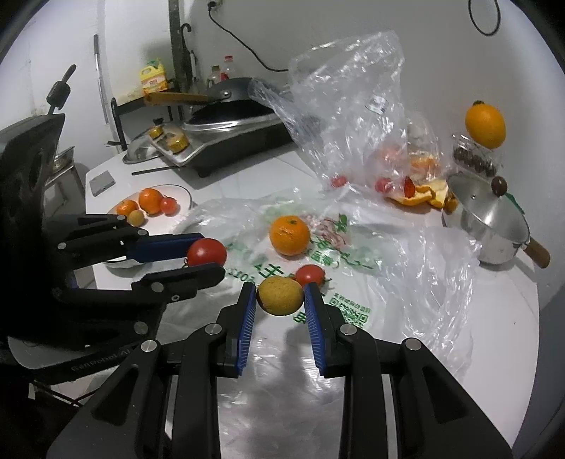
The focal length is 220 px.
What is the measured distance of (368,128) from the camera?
0.287 metres

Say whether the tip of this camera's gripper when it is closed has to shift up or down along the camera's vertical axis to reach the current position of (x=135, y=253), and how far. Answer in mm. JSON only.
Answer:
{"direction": "up", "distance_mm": 21}

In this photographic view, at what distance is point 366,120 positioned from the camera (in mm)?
285

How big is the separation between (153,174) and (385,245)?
20.24 inches

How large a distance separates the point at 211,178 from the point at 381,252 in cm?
33.9

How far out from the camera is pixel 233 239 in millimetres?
250

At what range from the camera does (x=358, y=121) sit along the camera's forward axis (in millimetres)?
290

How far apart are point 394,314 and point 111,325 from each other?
0.217 m

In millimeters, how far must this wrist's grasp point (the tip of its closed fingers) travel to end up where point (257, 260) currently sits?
118

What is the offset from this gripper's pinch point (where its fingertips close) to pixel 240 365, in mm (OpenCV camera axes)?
(-15, 12, -62)

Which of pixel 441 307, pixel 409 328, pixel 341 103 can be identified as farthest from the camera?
pixel 341 103

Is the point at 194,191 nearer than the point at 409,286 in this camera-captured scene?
No

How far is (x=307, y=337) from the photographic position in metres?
0.175

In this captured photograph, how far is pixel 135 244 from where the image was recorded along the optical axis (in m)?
0.125

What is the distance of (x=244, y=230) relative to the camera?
251mm

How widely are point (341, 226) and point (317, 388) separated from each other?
0.173m

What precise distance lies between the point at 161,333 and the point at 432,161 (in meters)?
0.480

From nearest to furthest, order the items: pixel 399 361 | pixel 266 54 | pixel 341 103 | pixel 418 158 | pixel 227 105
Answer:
pixel 399 361 < pixel 341 103 < pixel 418 158 < pixel 227 105 < pixel 266 54

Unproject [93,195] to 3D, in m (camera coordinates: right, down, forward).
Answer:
(-0.505, -0.097, 0.425)

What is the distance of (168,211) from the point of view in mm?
301

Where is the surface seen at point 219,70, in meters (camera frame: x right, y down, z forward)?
(-0.257, -0.693, 0.722)

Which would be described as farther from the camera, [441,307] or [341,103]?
[341,103]

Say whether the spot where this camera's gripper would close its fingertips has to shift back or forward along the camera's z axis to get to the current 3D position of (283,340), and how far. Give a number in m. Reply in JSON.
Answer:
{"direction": "forward", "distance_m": 0.045}

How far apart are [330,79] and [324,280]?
11.27 inches

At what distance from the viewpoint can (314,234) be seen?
260 mm

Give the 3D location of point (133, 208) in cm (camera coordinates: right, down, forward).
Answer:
(-23.5, -3.7, 29.4)

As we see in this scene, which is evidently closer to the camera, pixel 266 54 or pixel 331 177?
pixel 331 177
